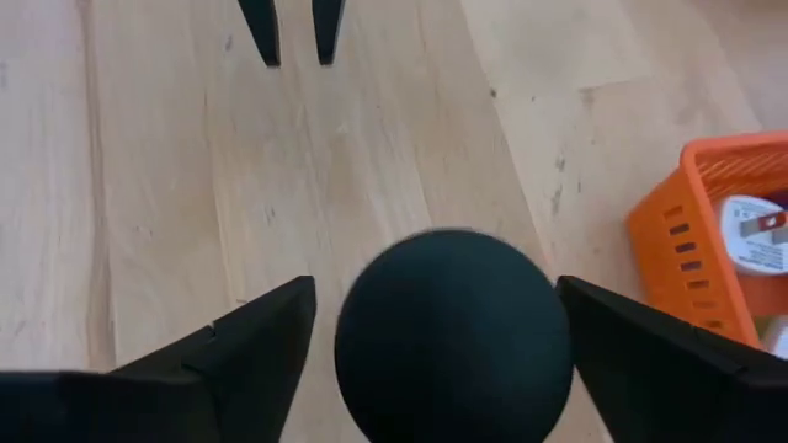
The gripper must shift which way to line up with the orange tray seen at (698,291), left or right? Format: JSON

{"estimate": "right"}

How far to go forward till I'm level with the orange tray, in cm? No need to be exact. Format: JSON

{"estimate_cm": 3}

